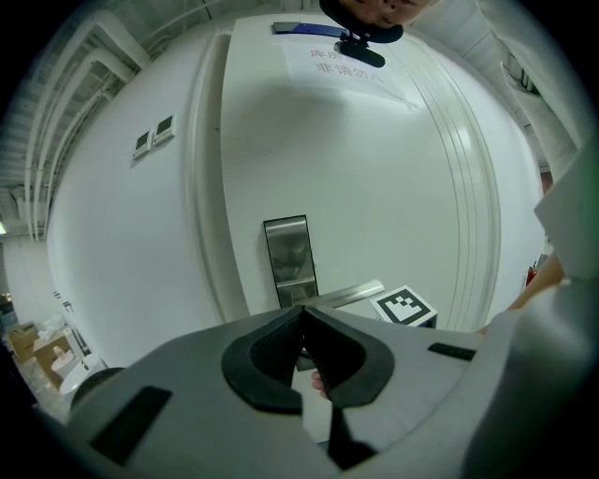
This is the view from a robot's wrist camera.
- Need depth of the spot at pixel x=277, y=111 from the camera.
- 20.9 cm
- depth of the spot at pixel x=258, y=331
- 6.5 cm
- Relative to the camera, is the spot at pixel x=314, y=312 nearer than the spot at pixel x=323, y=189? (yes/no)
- Yes
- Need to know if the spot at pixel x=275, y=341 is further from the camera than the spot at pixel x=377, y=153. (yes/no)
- No
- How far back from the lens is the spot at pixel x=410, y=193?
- 24.9 cm
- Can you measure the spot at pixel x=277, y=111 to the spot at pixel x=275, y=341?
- 32.7 cm
